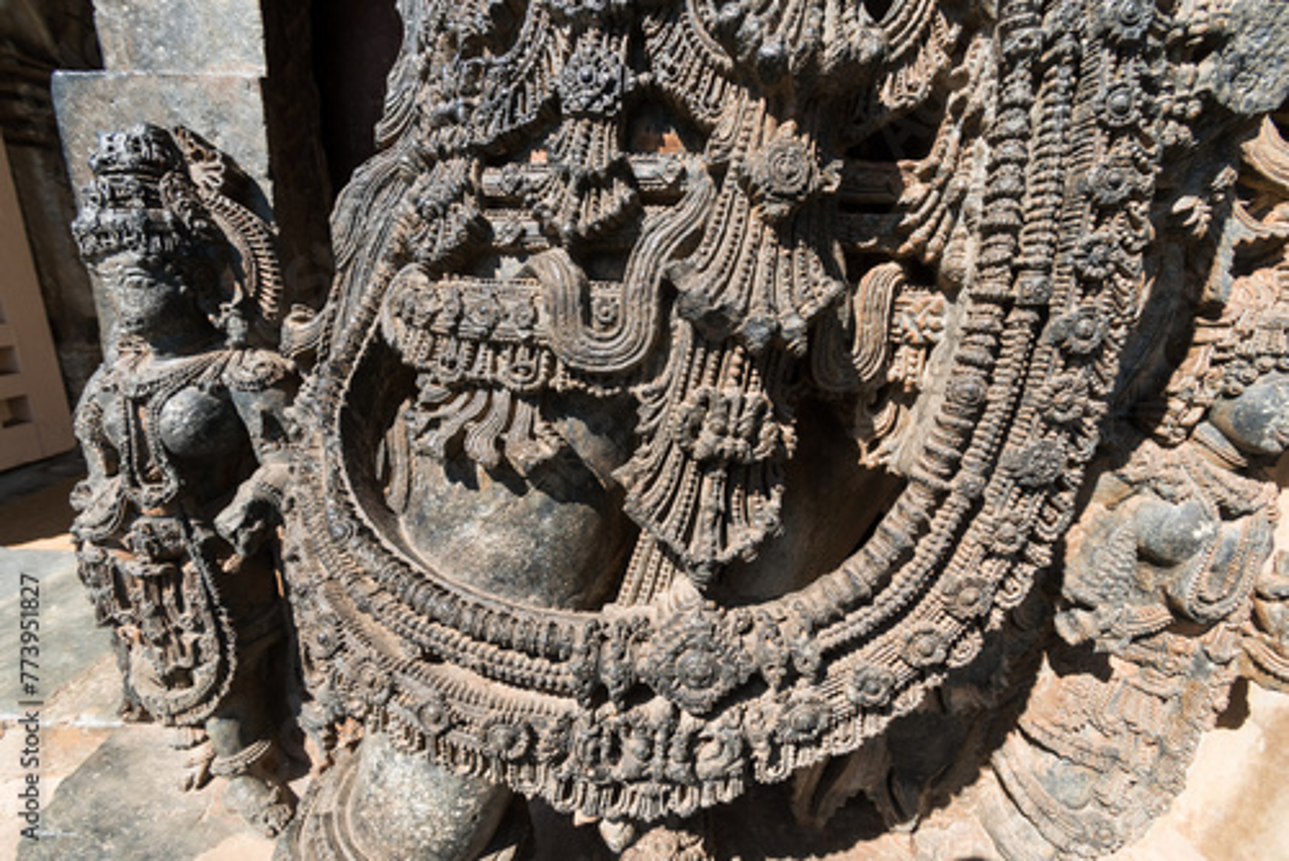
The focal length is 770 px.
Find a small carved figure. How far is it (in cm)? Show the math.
Pixel: (186, 457)
Edges: (155, 127), (248, 818)
Apparent size = √((248 − 155)² + (818 − 127)²) = 697 px
True size ≈ 62.0 cm
Depth = focal length × true size ÷ apparent size = 770 × 62.0 ÷ 697 = 68.5 cm
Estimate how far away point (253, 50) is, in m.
0.735
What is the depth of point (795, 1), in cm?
45.4
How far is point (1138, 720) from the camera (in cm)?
63.6
